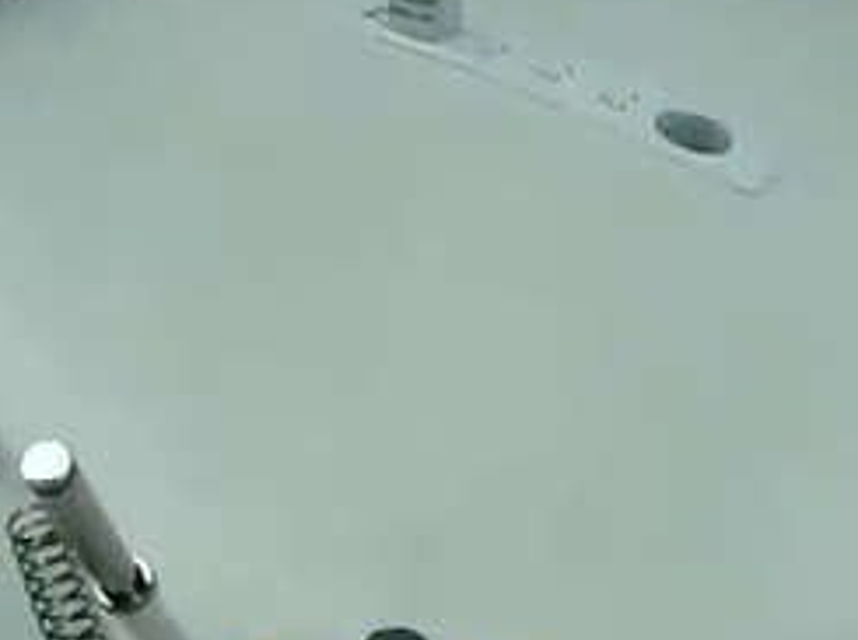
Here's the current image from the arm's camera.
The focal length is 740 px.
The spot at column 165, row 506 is 0.000 m above the tabletop.
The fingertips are 0.042 m off the tabletop.
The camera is 0.173 m above the tabletop.
